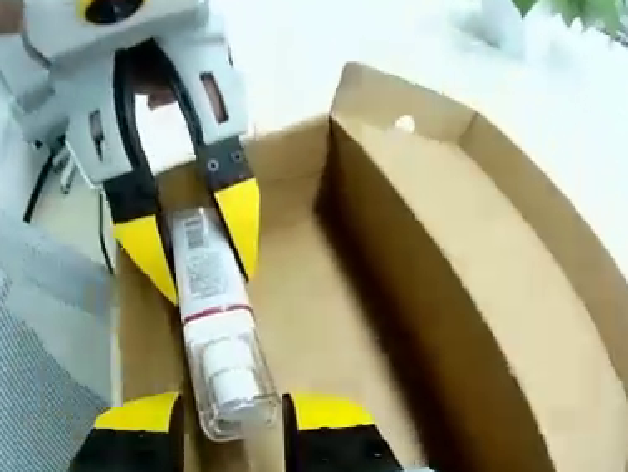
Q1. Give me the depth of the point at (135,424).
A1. approximately 7.3 cm

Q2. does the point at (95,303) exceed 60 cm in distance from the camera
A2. no

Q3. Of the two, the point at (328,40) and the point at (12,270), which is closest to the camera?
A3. the point at (12,270)

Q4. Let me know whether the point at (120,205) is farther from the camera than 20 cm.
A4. no

